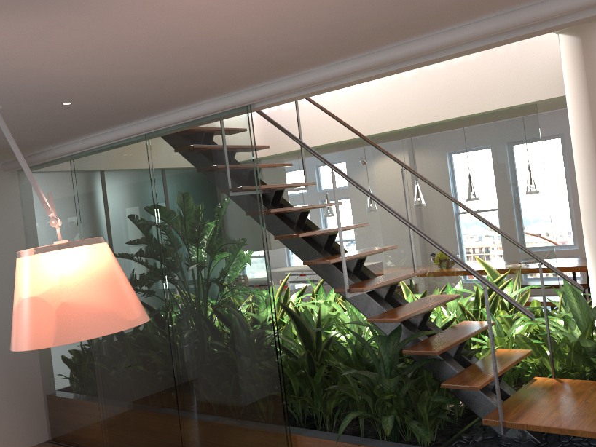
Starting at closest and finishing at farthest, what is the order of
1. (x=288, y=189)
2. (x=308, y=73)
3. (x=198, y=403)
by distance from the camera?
(x=308, y=73) < (x=198, y=403) < (x=288, y=189)

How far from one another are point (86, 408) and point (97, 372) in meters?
0.41

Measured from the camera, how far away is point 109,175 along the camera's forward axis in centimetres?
451

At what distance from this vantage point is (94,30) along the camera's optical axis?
219 centimetres

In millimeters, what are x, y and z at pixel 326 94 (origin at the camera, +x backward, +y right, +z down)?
(-6118, 272, -1228)

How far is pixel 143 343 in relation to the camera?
14.5 ft

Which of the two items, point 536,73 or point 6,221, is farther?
point 6,221

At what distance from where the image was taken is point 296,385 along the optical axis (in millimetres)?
4006

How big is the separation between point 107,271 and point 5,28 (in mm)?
988

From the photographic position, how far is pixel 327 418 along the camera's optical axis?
3.77 meters

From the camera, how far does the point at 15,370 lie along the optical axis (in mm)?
5223

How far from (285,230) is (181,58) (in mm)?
1727

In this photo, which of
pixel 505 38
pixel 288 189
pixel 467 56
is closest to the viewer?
pixel 505 38

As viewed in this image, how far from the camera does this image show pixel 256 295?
3731 mm

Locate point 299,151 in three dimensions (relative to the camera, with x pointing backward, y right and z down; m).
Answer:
(-6.54, 0.02, -0.74)

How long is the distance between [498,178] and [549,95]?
0.78m

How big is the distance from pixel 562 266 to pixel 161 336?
4.84m

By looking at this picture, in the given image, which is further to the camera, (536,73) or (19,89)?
(536,73)

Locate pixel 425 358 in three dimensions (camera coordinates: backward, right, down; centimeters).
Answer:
(-366, 71, 76)

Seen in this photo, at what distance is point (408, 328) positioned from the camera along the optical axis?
146 inches

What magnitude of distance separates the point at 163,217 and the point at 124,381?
1297mm

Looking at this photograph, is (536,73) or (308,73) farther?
(536,73)

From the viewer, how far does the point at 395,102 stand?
18.6ft
